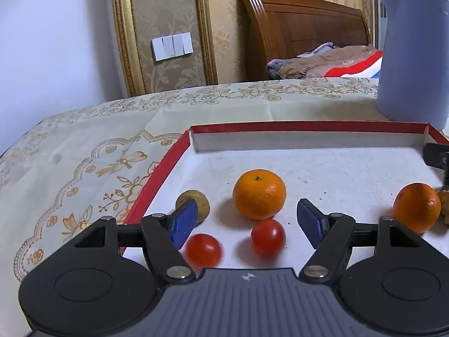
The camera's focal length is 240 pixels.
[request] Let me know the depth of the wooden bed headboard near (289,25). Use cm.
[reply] The depth is 118 cm.
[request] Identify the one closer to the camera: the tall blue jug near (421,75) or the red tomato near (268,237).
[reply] The red tomato is nearer.
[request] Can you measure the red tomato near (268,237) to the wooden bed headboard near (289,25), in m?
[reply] Just about 1.29 m.
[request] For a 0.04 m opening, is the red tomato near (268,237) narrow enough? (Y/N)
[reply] Y
